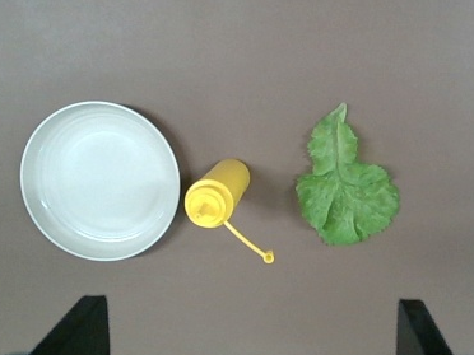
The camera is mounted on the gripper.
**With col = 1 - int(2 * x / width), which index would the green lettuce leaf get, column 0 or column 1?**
column 0

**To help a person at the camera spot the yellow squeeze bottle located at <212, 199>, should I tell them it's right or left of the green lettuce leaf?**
left

